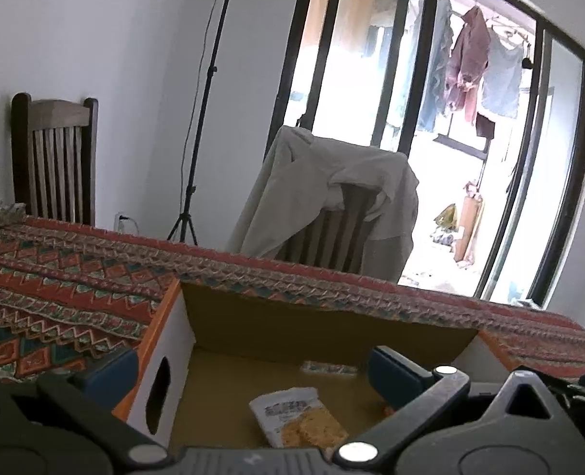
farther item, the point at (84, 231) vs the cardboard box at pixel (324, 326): point at (84, 231)
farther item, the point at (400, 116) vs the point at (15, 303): point at (400, 116)
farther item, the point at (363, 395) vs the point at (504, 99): point at (504, 99)
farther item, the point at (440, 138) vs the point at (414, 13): point at (440, 138)
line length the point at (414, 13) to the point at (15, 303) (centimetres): 234.9
